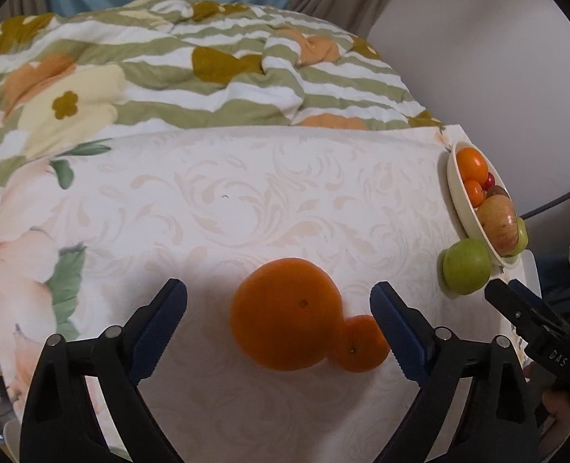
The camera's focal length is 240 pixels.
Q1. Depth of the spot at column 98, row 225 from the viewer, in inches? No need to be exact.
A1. 5 in.

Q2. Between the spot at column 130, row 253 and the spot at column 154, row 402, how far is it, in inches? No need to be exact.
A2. 4 in.

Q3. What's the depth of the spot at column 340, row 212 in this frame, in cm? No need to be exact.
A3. 19 cm.

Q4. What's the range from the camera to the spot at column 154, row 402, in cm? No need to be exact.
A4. 10 cm.

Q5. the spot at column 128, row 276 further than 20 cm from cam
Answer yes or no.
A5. No.

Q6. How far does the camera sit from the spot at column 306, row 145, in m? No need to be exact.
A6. 0.20 m.

